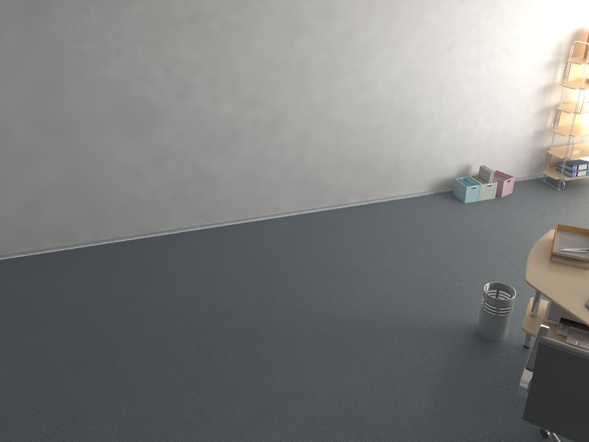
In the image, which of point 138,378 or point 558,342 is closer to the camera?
point 558,342

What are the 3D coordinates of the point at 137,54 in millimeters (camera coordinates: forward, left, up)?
(4374, 1344, 1428)

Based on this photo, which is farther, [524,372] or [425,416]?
[425,416]

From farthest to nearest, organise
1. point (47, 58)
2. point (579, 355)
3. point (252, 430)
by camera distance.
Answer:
point (47, 58) → point (252, 430) → point (579, 355)

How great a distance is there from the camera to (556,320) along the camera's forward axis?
3.29m

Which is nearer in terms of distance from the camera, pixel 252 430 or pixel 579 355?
pixel 579 355

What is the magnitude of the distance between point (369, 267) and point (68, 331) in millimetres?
2500

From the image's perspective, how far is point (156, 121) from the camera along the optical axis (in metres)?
4.67

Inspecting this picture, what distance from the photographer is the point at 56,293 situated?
4333 mm

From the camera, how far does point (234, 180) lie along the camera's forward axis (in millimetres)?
5117

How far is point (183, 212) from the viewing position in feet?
16.8

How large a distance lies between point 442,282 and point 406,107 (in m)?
1.94

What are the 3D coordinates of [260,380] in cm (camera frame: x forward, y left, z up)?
(337, 22, -105)

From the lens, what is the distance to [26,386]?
340 centimetres

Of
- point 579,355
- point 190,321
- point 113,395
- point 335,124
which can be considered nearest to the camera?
point 579,355

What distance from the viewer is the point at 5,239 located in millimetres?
4813

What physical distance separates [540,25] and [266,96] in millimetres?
2907

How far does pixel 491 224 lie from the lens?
16.7 ft

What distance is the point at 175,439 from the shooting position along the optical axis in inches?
117

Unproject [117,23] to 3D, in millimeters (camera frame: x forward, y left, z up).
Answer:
(4232, 1472, 1635)

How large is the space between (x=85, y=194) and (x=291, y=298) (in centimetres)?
223

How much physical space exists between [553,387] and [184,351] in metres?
2.38

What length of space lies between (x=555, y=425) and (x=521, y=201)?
11.9 ft
